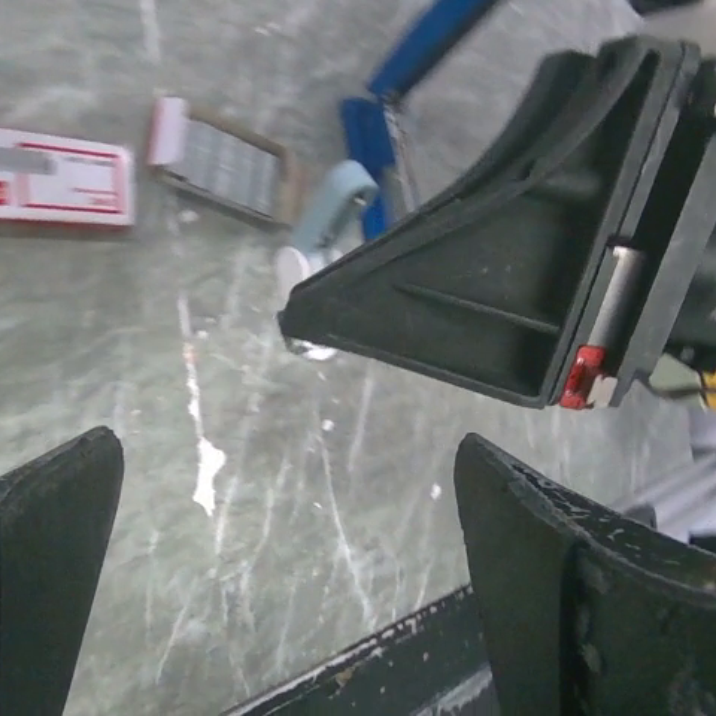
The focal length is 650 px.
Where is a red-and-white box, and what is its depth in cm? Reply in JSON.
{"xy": [38, 178], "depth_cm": 26.7}
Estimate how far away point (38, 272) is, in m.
0.281
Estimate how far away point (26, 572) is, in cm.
9.9
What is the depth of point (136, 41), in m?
0.313
